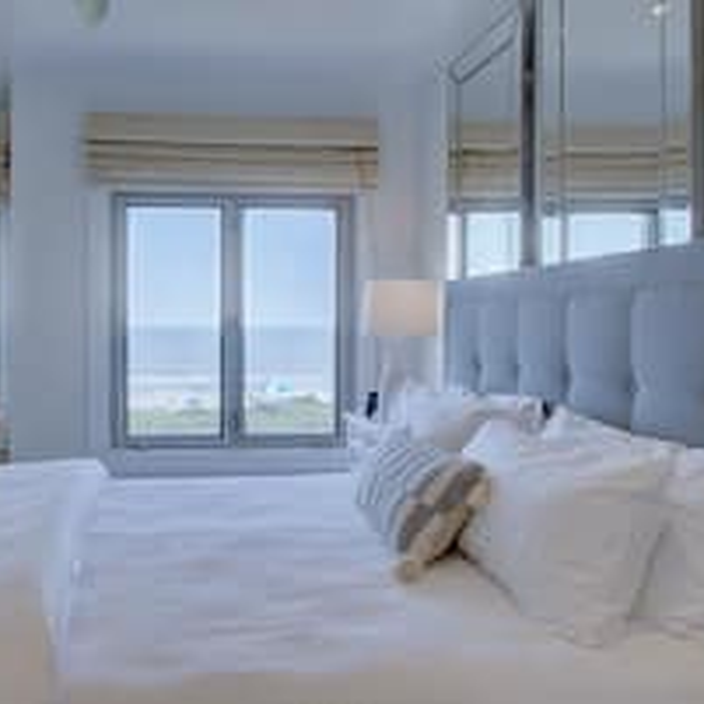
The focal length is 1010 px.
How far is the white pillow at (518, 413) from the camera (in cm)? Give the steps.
Endpoints: (483, 396), (549, 419)
True size ≈ 20.3 cm
Size in pixels = √((549 − 483)² + (419 − 396)²) = 70 px
Distance = focal length × true size ÷ size in pixels = 1010 × 20.3 ÷ 70 = 292.9 cm
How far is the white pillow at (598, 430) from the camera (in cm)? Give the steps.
Endpoints: (541, 430), (684, 446)
True size ≈ 36.1 cm
Size in pixels = √((684 − 541)² + (446 − 430)²) = 144 px
Distance = focal length × true size ÷ size in pixels = 1010 × 36.1 ÷ 144 = 253.2 cm
